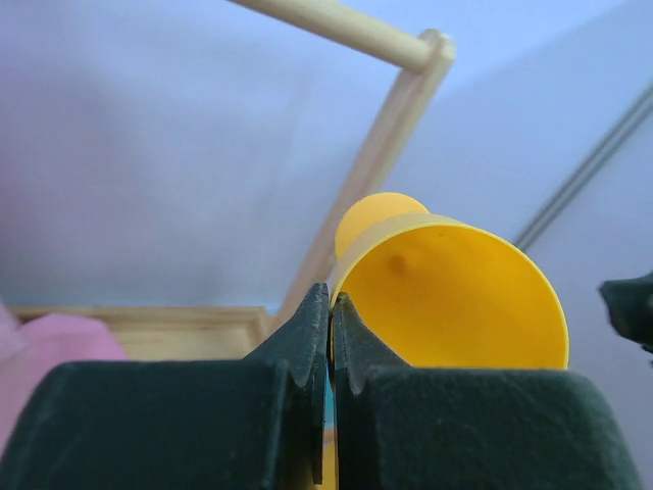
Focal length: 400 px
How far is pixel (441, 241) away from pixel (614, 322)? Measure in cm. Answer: 31 cm
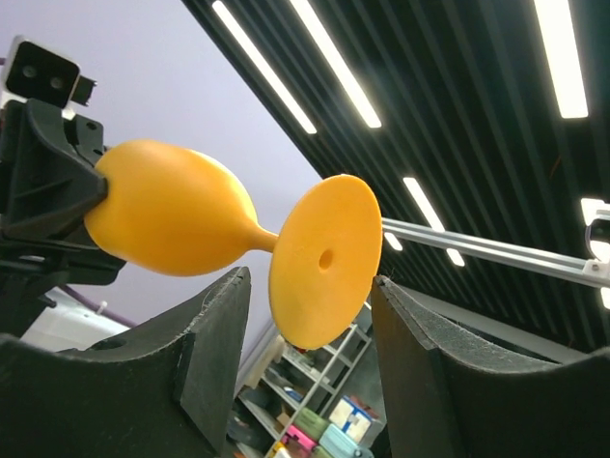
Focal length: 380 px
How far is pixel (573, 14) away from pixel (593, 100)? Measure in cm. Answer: 41 cm
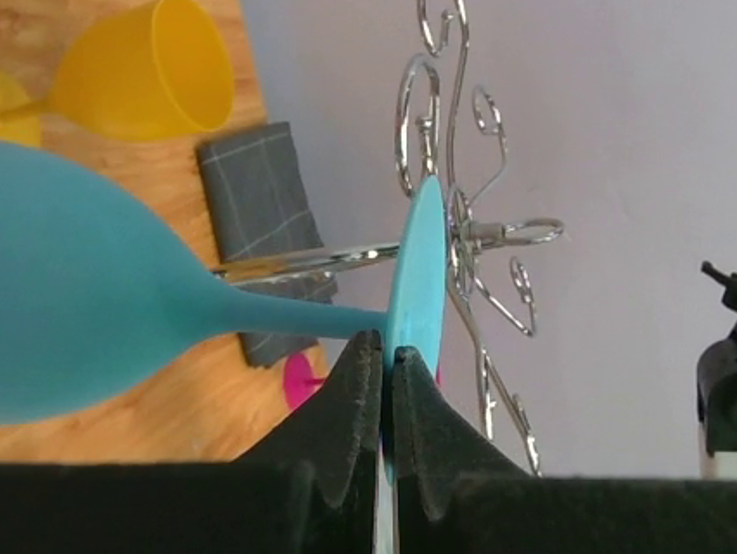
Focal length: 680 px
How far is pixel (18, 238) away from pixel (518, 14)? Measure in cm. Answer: 71 cm
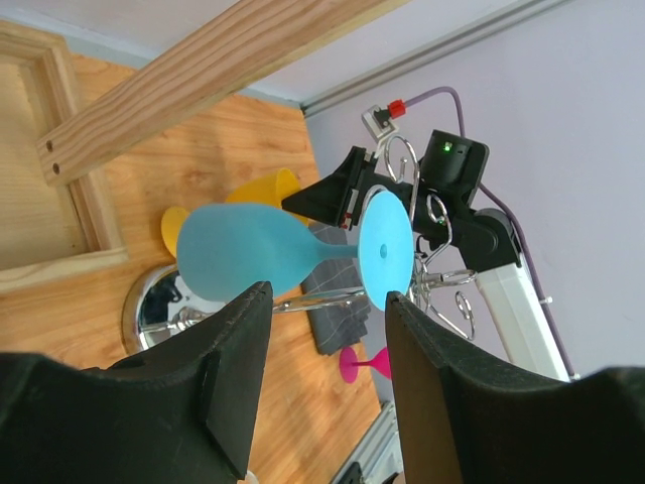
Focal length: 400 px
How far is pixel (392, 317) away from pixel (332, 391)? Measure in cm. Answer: 67 cm
